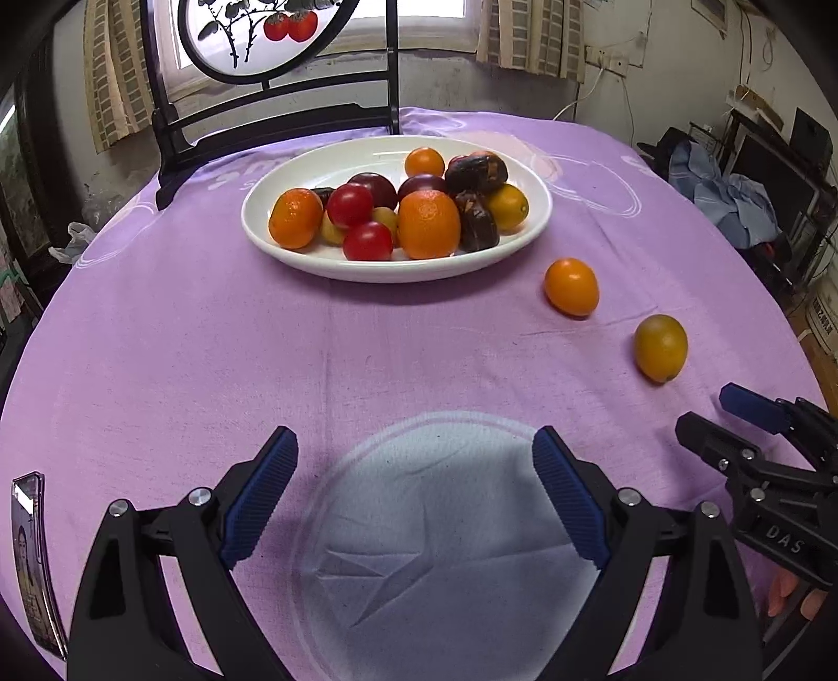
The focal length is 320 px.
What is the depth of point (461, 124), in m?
0.41
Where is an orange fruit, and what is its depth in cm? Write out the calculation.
Location: (429, 218)
Edge pixels: (398, 224), (460, 224)
Size in the image = 460 - 398 = 62 px
Actual size ~ 3.7 cm
Distance from the camera = focal length * actual size / size in the image = 320 * 3.7 / 62 = 19.1 cm
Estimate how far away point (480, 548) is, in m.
0.11
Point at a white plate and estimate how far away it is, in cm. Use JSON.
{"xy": [327, 166], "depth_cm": 29.3}
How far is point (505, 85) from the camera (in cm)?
76.2
